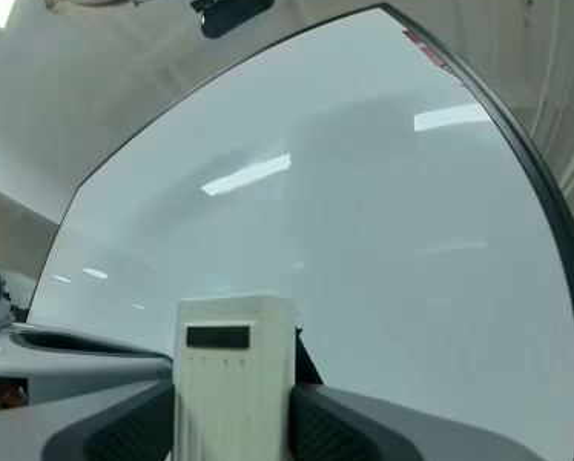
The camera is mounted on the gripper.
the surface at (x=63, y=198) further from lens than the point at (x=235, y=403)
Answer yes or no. Yes.
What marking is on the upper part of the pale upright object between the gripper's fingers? It has a dark rectangle on it.
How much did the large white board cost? The photo can't tell us what the board cost.
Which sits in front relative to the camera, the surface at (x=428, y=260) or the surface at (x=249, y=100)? Looking at the surface at (x=428, y=260) and the surface at (x=249, y=100), the camera sits closer to the surface at (x=428, y=260).
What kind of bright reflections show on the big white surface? Glare from ceiling lights
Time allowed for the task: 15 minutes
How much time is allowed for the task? 15 minutes
